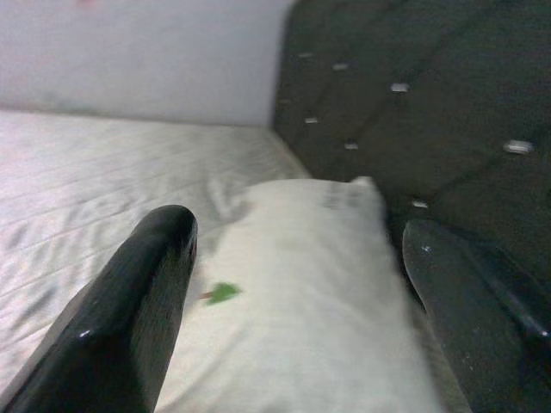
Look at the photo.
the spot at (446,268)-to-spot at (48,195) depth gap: 29.1 inches
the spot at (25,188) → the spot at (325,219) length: 28.8 inches
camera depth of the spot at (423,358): 15.2 inches
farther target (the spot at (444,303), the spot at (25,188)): the spot at (25,188)
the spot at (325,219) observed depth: 22.7 inches
